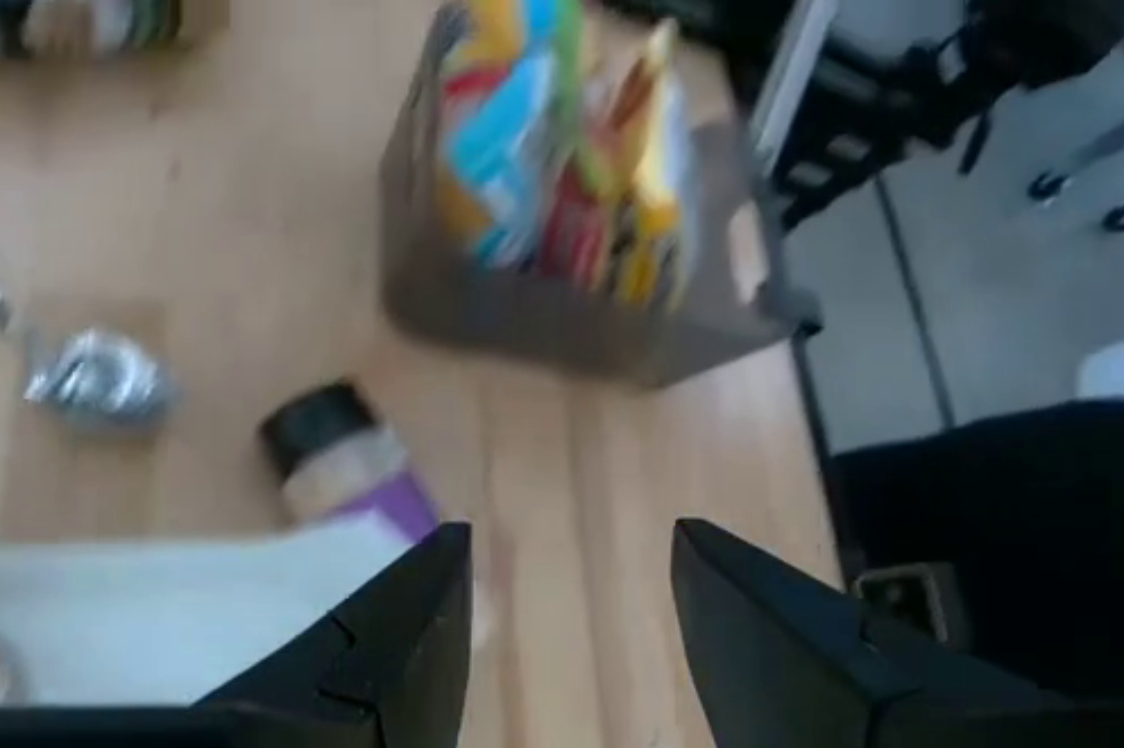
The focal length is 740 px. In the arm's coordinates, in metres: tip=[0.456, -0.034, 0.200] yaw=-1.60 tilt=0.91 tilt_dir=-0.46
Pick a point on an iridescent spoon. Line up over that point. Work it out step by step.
Iridescent spoon: pixel (98, 377)
Where the gripper would land: (272, 678)
Error right in the image ≈ -0.078 m
Error up in the image ≈ 0.093 m
Image right, in the arm's axes = (cos(yaw), sin(yaw)) = (cos(-1.60), sin(-1.60)) = (-0.029, -1.000)
Image up, in the arm's axes = (-sin(yaw), cos(yaw)) = (1.000, -0.029)
Move = error right × image right + error up × image up = -0.078 × (-0.029, -1.000) + 0.093 × (1.000, -0.029) = (0.095, 0.075) m
New position = tip + move = (0.456, -0.034) + (0.095, 0.075) = (0.551, 0.041) m
Distance to move = √(0.095² + 0.075²) = 0.121 m
Lined up to begin with (within 0.02 m)? 0.121 ≥ 0.02, so no
